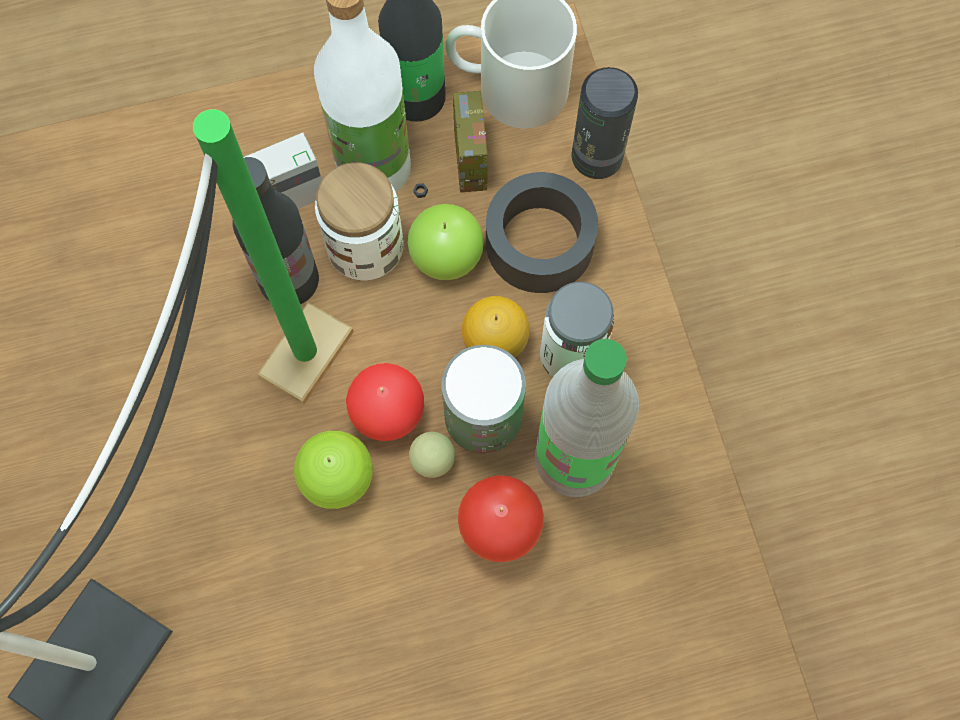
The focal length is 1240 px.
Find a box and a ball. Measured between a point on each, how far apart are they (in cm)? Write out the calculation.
Box: at (470, 141), depth ≈ 119.3 cm
Ball: at (432, 454), depth ≈ 113.4 cm
Gap in the image plane ≈ 29.8 cm
Depth gap = 119.3 - 113.4 = 5.9 cm
Distance = √(gap in the image plane² + depth gap²) = √(29.8² + 5.9²) = 30.4 cm
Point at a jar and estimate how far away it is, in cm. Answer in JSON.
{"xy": [574, 324], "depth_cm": 108.7}
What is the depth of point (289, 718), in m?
1.10
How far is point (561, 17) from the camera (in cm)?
122.2
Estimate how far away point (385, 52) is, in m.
1.07
